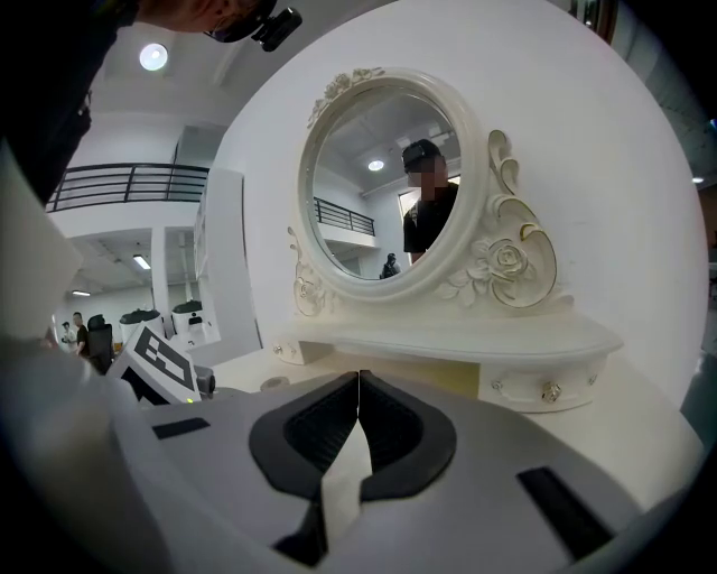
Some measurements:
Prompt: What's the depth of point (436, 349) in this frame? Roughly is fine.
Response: Approximately 0.20 m.

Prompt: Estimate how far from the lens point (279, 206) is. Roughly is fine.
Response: Approximately 0.61 m.

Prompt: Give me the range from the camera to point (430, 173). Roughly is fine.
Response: Approximately 0.28 m.

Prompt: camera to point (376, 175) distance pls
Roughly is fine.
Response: Approximately 0.36 m.

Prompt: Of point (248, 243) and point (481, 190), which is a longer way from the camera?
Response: Point (248, 243).

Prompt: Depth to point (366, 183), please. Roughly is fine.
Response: Approximately 0.37 m.

